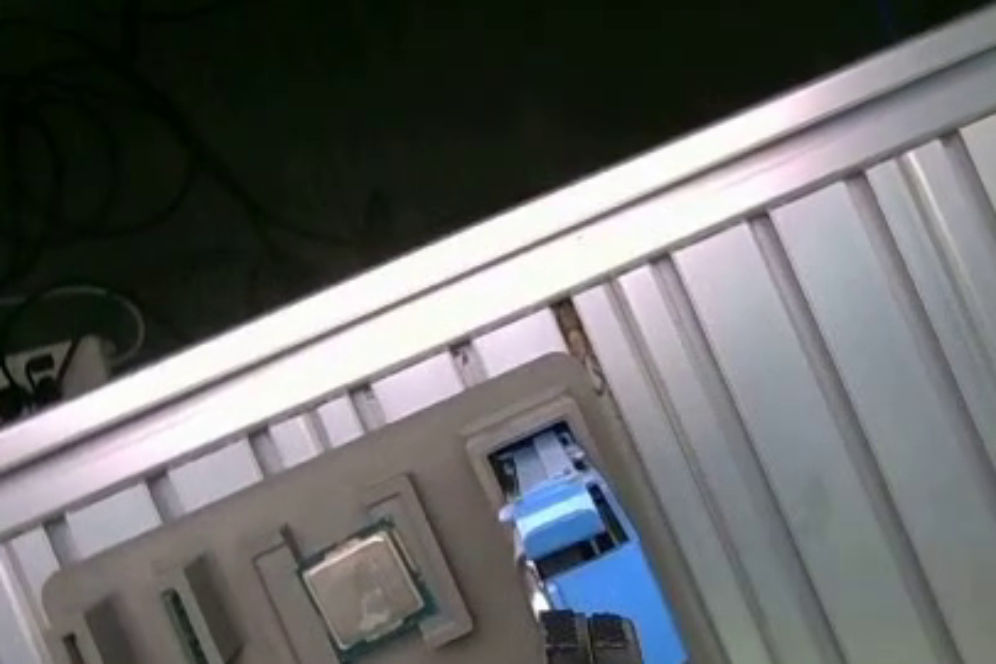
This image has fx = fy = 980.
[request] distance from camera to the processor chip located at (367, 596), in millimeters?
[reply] roughly 329 millimeters
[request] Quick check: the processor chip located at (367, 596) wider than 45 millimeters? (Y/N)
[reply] N
